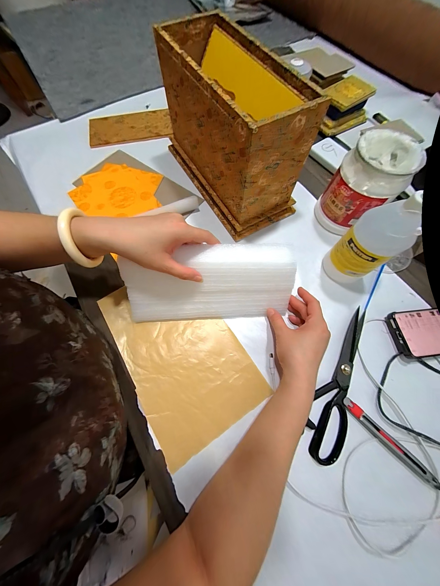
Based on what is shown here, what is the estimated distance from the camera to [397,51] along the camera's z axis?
0.637 meters

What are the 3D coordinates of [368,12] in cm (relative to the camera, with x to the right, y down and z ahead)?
(44.6, -84.2, 59.7)

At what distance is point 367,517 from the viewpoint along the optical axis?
26.1 cm

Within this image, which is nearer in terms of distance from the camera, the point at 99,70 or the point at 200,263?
the point at 200,263

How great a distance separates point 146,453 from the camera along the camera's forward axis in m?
0.286

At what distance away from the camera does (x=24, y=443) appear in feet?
0.480

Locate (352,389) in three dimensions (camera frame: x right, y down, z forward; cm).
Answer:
(20.8, 15.1, 31.2)

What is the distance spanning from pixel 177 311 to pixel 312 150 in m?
0.503

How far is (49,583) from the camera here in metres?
0.134

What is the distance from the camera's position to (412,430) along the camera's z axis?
28.4 centimetres

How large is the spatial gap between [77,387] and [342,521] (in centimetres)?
36.7

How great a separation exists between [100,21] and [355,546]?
4.807 ft

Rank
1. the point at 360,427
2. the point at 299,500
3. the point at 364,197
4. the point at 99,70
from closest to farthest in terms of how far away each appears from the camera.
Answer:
the point at 299,500 < the point at 360,427 < the point at 364,197 < the point at 99,70

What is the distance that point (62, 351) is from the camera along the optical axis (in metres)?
0.212

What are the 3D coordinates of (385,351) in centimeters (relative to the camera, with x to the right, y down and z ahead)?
(27.9, 9.9, 33.6)

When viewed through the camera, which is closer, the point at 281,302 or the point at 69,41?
the point at 281,302

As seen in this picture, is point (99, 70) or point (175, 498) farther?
point (99, 70)

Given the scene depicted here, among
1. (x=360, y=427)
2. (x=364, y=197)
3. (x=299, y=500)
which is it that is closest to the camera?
(x=299, y=500)

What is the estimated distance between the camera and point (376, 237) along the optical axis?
276mm

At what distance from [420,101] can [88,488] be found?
3.450ft

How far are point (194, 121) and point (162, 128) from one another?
25.4 centimetres

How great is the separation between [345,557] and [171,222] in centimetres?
47.0

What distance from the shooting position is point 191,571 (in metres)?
0.185
